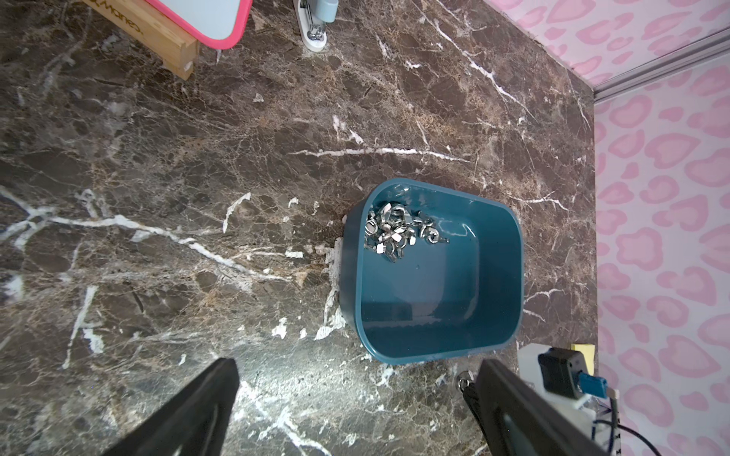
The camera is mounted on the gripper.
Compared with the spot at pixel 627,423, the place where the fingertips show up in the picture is higher.
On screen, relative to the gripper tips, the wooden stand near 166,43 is higher.
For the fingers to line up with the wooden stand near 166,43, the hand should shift 5.1 inches to the left.
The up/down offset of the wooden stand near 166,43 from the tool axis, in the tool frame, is 4.5 inches up.
